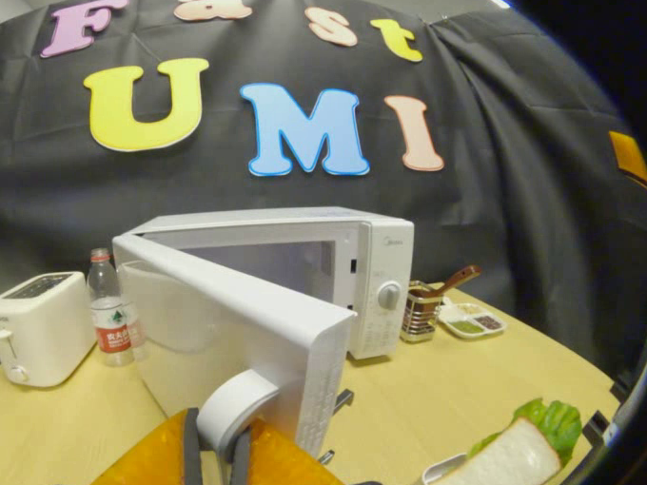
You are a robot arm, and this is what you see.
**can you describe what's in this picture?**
a gripper with orange fingers is at the handle of a white microwave's open door on a light wood table, with a toaster, a bottle and some bread with lettuce nearby, and colorful letters on a black backdrop.

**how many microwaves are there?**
just one

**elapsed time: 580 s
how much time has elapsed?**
580 seconds

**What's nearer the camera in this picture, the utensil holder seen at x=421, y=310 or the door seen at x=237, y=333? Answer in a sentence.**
Looking at the utensil holder seen at x=421, y=310 and the door seen at x=237, y=333, the camera sits closer to the door.

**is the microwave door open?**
yes, it's open

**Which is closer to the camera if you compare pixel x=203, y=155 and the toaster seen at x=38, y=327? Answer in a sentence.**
Out of pixel x=203, y=155 and the toaster seen at x=38, y=327, closest to the camera is the toaster seen at x=38, y=327.

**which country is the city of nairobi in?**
kenya

